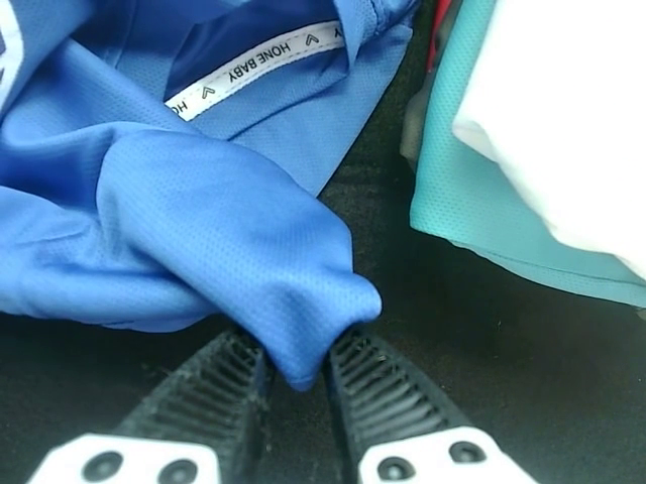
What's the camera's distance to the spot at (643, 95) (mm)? 120
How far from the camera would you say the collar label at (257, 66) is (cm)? 16.9
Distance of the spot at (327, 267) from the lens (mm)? 114
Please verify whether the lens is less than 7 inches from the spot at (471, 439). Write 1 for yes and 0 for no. 1
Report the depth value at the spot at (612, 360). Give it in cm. 20.7
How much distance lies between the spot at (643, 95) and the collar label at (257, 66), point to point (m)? 0.121
